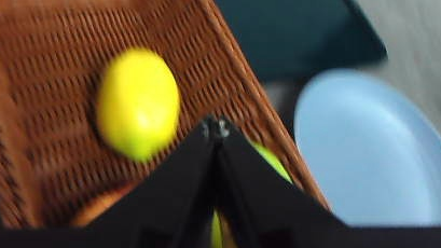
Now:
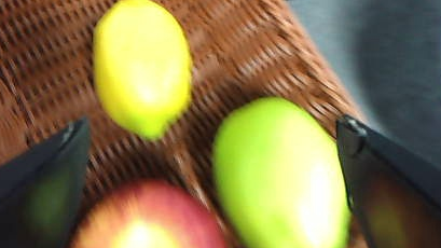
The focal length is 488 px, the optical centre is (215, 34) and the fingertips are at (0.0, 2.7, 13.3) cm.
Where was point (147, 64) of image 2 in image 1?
[149, 97]
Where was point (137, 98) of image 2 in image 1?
[136, 123]
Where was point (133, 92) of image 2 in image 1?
[134, 118]
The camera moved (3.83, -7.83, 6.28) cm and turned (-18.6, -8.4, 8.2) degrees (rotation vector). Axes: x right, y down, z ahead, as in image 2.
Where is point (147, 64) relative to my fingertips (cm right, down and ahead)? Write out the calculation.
Match in image 1: (149, 97)
Lens distortion: small
Without the rotation = (149, 97) rotated by (18.6, 8.4, -8.2) degrees = (219, -59)
Disparity in y = -59 - 64 = -123 px
Pixels from centre = -59 - 34 = -93 px
Depth = (focal length * move down - pixels from centre * move ahead) / disparity = (488 * (-7.83) - (-93) * 6.28) / (-123) = (-3821.04 - (-584.04)) / (-123) = -3237 / (-123) = 26.3 cm
Right of the camera = (x - centre x) * depth / focal length = (147 - 215) * 26.3 / 488 = -3.7 cm
Down from the camera = (y - centre y) * depth / focal length = (64 - 34) * 26.3 / 488 = 1.6 cm
Offset = (right, down, depth) - fingertips = (-3.7, 1.6, 26.3) - (0.0, 2.7, 13.3) = (-3.7, -1.1, 13.0) cm
Between the fingers? no
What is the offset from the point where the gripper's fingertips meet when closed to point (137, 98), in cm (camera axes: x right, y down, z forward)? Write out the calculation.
Match in image 1: (136, 123)
Lens distortion: small
Without the rotation = (136, 123) rotated by (18.6, 8.4, -8.2) degrees = (211, -32)
Disparity in y = -32 - 98 = -130 px
Pixels from centre = -32 - 34 = -66 px
Depth = (focal length * move down - pixels from centre * move ahead) / disparity = (488 * (-7.83) - (-66) * 6.28) / (-130) = (-3821.04 - (-414.48)) / (-130) = -3406.56 / (-130) = 26.2 cm
Right of the camera = (x - centre x) * depth / focal length = (137 - 215) * 26.2 / 488 = -4.2 cm
Down from the camera = (y - centre y) * depth / focal length = (98 - 34) * 26.2 / 488 = 3.4 cm
Offset = (right, down, depth) - fingertips = (-4.2, 3.4, 26.2) - (0.0, 2.7, 13.3) = (-4.2, 0.7, 12.9) cm
Between the fingers? no
